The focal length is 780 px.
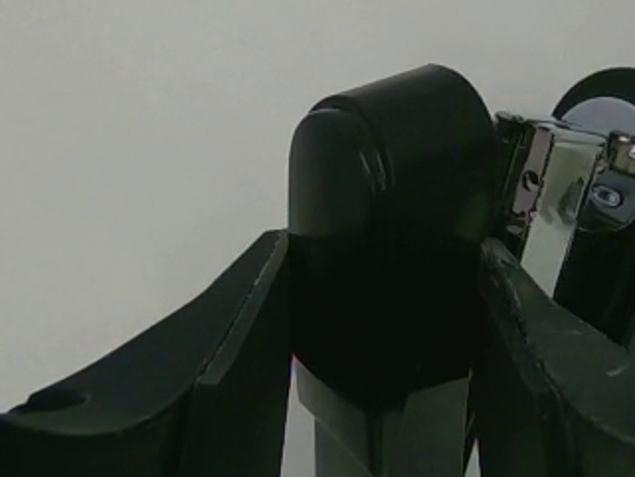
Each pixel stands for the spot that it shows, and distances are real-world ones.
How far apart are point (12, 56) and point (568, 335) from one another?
0.282 m

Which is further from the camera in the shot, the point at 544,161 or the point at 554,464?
the point at 544,161

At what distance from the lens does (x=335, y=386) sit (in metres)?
0.131

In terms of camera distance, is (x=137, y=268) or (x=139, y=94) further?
(x=139, y=94)

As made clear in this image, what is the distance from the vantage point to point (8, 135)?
0.302 m

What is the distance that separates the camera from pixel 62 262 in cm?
27.7

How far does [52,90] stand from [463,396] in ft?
0.755

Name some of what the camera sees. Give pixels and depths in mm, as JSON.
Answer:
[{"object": "stapler", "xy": [394, 159], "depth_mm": 109}]

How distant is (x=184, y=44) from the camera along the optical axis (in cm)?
29.5

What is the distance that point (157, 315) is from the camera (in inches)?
10.29

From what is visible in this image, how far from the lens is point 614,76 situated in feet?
0.500

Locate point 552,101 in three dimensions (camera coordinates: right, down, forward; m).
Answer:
(0.078, -0.045, 0.249)

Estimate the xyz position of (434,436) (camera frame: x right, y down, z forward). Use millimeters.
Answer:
(20, 33, 133)

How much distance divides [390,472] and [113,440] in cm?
8.6

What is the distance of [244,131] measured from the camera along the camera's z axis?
0.276 metres

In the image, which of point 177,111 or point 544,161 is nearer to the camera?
point 544,161

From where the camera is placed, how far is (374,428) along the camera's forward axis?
12.7cm

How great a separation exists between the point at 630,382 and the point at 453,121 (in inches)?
1.95
